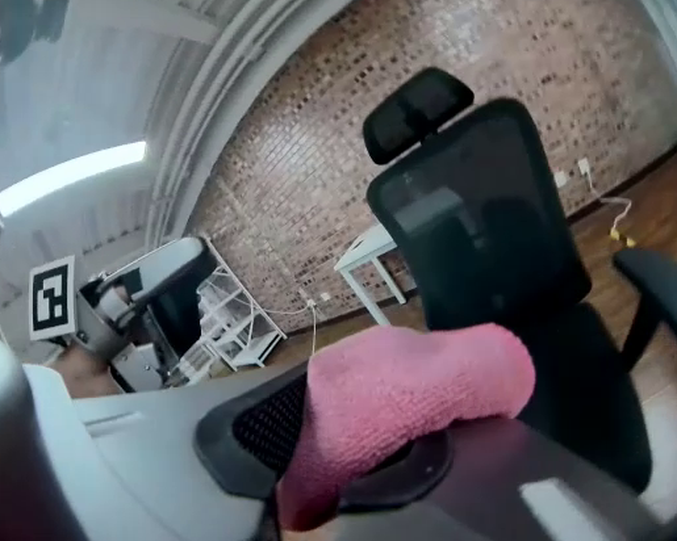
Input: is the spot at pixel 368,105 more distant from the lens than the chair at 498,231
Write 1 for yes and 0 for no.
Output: 1
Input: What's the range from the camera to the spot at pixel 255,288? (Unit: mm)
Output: Approx. 2532 mm
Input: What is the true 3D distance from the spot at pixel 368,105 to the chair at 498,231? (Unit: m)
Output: Approx. 1.327 m
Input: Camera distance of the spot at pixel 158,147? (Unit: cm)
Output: Approx. 152.2 cm
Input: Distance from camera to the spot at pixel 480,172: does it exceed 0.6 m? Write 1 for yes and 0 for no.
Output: 0
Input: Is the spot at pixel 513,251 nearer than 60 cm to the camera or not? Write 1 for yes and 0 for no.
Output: 1
